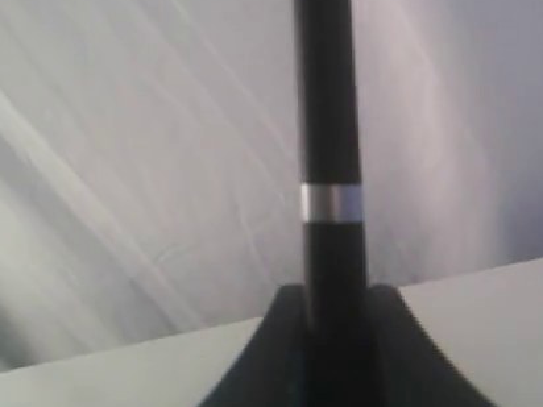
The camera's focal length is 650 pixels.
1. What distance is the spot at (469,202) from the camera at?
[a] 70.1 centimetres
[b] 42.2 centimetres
a
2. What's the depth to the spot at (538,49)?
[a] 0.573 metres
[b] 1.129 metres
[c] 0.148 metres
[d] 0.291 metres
a
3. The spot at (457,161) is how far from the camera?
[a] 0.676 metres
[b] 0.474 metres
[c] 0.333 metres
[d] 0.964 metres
a
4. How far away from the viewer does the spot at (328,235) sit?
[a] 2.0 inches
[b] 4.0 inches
b
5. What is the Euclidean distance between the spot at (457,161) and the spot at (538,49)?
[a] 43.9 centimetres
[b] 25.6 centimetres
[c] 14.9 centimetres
c
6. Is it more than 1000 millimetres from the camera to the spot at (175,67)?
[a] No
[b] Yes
a
